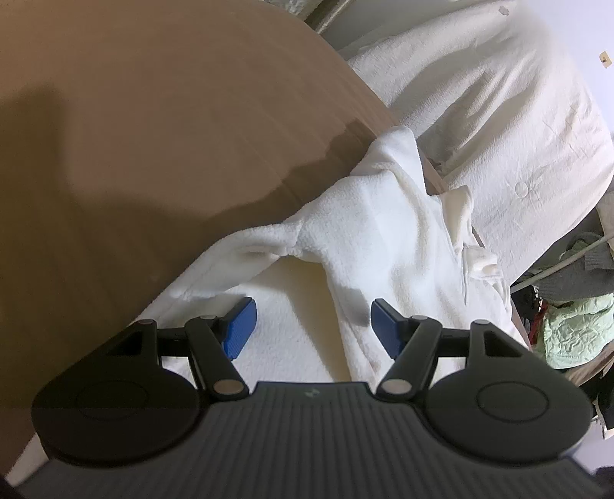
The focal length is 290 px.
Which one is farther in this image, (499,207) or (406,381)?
(499,207)

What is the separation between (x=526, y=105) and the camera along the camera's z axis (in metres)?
0.45

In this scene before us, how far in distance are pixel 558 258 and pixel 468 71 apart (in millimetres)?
734

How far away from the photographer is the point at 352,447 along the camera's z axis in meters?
0.05

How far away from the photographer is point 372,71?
60.0 cm

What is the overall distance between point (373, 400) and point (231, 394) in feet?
0.11

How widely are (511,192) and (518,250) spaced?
0.605 feet

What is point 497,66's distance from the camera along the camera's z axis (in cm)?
45.9

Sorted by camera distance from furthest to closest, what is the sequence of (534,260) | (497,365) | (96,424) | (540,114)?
(534,260)
(540,114)
(497,365)
(96,424)

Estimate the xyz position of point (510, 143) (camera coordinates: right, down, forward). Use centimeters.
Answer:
(45.2, -24.8, 50.4)

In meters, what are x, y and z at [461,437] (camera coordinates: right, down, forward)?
(0.031, 0.038, 0.045)

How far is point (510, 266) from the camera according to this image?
2.257 ft

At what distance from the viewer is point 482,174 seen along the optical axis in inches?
21.85

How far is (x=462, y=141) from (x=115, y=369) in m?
0.70

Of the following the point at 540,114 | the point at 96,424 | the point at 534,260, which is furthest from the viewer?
the point at 534,260

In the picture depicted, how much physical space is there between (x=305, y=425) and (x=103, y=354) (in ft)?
0.21

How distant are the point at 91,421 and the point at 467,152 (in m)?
0.70

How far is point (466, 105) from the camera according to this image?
53.2cm

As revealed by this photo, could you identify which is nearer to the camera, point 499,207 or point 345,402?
point 345,402

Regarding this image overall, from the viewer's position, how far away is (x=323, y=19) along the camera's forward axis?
0.74 meters

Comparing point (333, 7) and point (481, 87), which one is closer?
point (481, 87)

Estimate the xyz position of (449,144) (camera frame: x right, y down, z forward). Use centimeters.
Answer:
(32.1, -25.2, 58.3)

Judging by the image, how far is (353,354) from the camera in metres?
0.16
